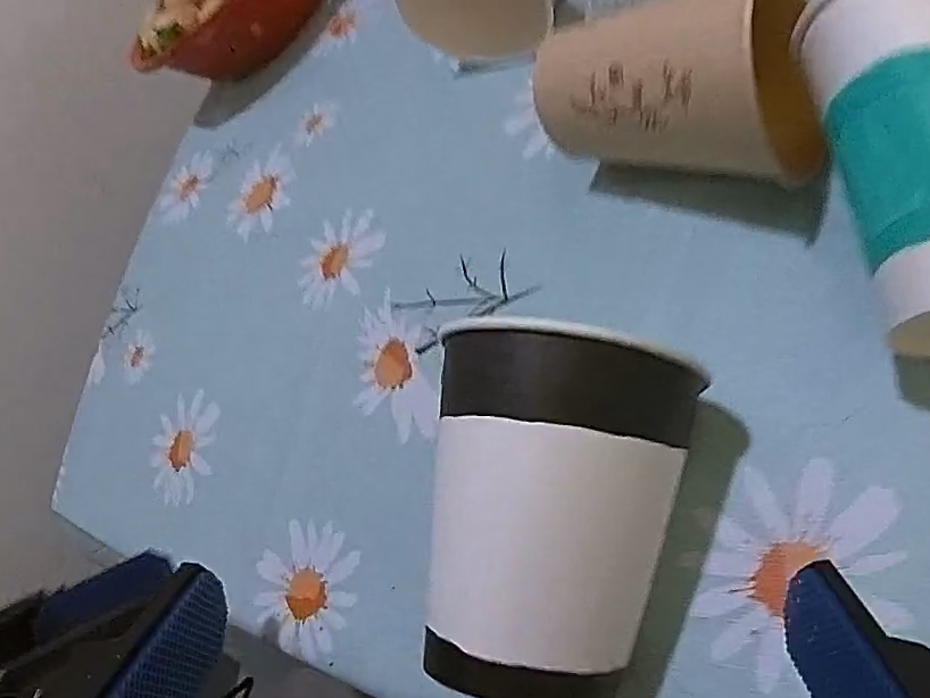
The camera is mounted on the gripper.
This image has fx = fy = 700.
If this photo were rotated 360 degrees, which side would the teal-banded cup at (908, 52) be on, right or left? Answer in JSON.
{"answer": "right"}

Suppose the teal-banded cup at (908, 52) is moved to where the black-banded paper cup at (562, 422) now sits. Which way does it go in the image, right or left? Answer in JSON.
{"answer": "left"}

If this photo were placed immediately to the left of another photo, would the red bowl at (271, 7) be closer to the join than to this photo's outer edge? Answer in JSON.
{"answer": "no"}

